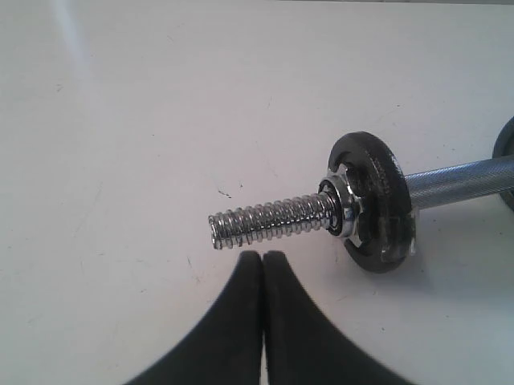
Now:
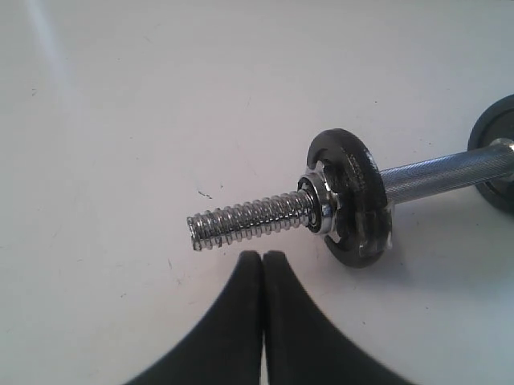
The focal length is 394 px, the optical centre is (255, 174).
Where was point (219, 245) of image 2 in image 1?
[240, 245]
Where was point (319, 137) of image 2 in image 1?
[341, 140]
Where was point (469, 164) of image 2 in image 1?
[495, 171]
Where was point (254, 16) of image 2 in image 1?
[277, 18]
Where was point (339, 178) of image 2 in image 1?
[362, 182]
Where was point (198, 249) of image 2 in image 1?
[219, 247]
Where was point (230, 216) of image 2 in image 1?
[251, 216]
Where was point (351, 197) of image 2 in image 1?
[374, 201]
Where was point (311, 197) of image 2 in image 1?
[332, 200]
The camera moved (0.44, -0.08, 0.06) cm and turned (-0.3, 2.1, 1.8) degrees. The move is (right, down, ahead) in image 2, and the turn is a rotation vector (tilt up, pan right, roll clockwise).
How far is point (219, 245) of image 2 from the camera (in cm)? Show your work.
Same point in image 1: (240, 245)
Lens distortion: small
Without the rotation = (240, 245) rotated by (0.3, -2.1, -1.8) degrees = (228, 244)
Disparity in x = 228 - 219 = 9 px, too small to triangulate
Depth: about 22.5 cm
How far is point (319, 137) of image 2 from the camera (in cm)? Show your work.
Same point in image 1: (341, 140)
Lens distortion: small
Without the rotation = (341, 140) rotated by (0.3, -2.1, -1.8) degrees = (325, 136)
Disparity in x = 325 - 319 = 6 px, too small to triangulate
Depth: about 25.5 cm
